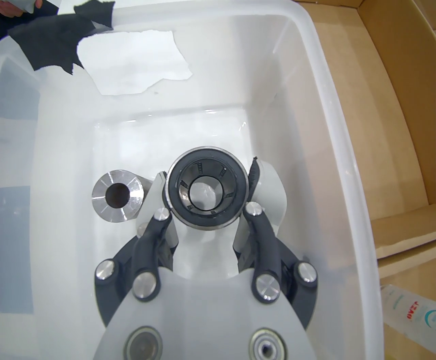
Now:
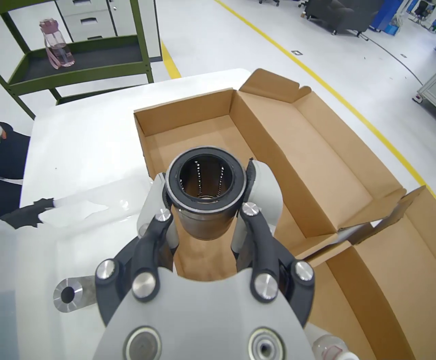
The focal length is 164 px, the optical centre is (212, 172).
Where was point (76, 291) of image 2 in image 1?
[133, 196]
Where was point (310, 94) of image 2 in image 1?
out of view
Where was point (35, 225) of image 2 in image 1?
[69, 69]
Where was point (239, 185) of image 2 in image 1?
moved
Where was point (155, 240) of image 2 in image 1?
on the gripper
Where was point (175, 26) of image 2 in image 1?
out of view
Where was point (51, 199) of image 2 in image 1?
[110, 6]
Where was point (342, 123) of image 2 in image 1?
out of view
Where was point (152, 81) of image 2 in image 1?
out of view
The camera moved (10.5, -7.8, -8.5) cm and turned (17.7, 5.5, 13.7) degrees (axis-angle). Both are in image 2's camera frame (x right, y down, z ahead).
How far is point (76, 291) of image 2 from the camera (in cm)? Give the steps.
Same point in image 1: (133, 196)
Lens distortion: too large to triangulate
Depth ≈ 18.0 cm
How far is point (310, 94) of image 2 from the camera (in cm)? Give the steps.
Same point in image 1: out of view, so can't triangulate
Depth ≈ 42.1 cm
